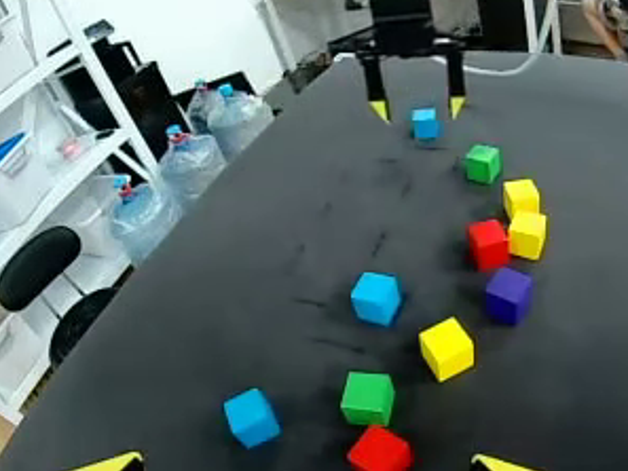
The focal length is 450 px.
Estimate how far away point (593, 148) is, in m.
0.443
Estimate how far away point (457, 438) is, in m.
0.291
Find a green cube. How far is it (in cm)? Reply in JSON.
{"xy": [371, 393], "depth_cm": 30.6}
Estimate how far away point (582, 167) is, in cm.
42.7
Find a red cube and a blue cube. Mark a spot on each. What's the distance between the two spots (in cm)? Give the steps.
Red cube: pixel (379, 457), depth ≈ 27.2 cm
Blue cube: pixel (252, 421), depth ≈ 31.9 cm
Offset across the image ≈ 8.7 cm
Depth offset = 31.9 − 27.2 = 4.7 cm
Straight-line distance = √(offset across the image² + depth offset²) = √(8.7² + 4.7²) = 9.9 cm
